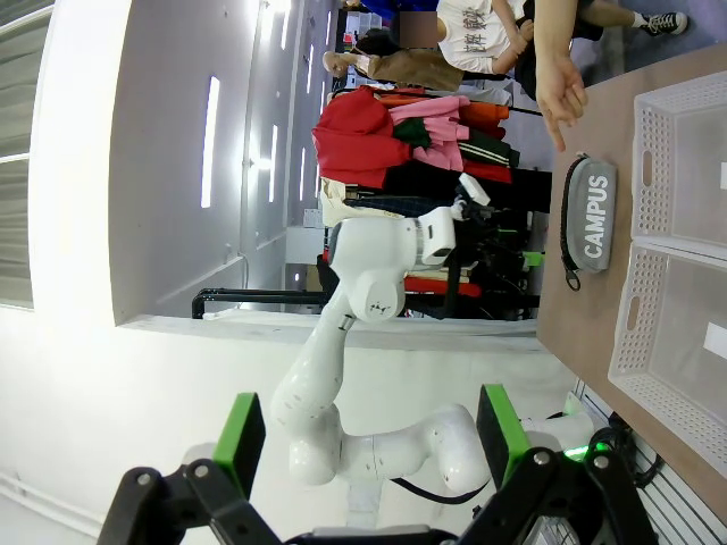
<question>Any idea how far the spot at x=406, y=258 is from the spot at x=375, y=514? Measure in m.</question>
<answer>around 1.96 m</answer>
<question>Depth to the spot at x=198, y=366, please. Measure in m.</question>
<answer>around 1.86 m</answer>
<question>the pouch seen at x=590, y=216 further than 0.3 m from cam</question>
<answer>yes</answer>
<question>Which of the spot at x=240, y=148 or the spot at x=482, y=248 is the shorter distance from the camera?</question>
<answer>the spot at x=482, y=248</answer>
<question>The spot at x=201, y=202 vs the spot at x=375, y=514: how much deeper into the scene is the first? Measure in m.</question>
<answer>around 0.87 m</answer>
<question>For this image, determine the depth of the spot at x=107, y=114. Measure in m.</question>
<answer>around 1.63 m</answer>
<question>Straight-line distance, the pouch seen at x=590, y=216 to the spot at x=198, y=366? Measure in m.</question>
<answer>around 1.79 m</answer>
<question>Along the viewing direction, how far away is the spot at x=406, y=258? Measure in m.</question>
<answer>around 0.63 m</answer>
